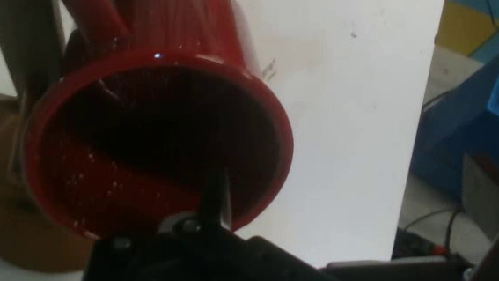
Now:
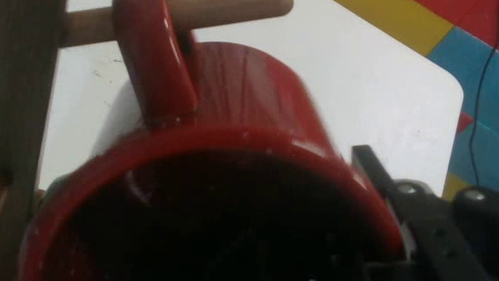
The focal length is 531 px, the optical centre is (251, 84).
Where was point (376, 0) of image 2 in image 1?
out of view
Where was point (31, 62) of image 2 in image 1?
[32, 2]
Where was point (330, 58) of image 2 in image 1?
out of view
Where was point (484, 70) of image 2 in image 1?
out of view
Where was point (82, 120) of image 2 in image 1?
hidden
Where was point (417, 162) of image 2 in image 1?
[412, 6]
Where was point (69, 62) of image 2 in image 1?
out of view
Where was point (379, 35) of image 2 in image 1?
out of view
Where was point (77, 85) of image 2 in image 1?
out of view
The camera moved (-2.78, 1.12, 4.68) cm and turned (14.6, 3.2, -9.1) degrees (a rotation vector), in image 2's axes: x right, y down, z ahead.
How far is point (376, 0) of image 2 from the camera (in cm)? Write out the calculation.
Same point in image 1: out of view, so can't triangulate
Depth by eye ~ 94.5 cm
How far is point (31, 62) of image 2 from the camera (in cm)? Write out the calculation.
Same point in image 1: (32, 2)
Lens distortion: small
Without the rotation = (32, 2) rotated by (-14.6, -3.2, 9.1) degrees = (5, 101)
Shift in y = 101 - 62 = 39 px
Pixels from centre = 101 - 84 = 17 px
Depth = (focal length * move down - pixels from centre * move ahead) / shift = (531 * 1.12 - 17 * 4.68) / 39 = (594.72 - 79.56) / 39 = 515.16 / 39 = 13.2 cm
